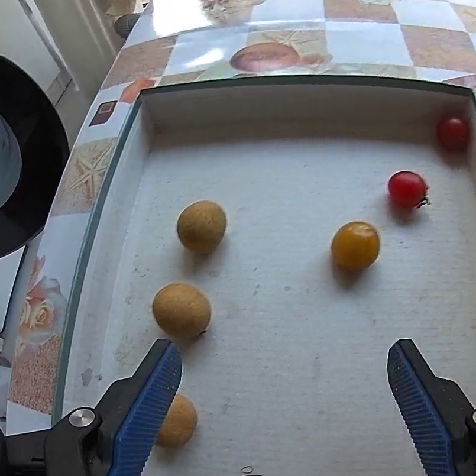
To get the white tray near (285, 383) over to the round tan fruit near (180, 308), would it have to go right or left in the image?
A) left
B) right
A)
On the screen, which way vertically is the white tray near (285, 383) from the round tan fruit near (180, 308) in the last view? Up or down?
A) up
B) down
B)
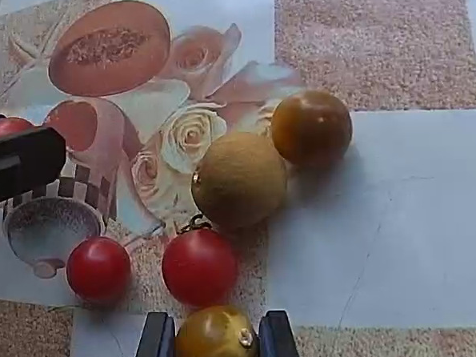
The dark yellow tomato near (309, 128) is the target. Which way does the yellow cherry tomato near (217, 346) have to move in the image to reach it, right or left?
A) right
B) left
A)
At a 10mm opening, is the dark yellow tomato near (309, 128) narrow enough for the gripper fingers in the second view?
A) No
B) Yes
A)
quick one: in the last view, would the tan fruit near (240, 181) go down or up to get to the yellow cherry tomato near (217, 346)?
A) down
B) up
A)
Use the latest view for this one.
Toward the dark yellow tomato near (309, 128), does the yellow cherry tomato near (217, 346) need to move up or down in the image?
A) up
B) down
A)
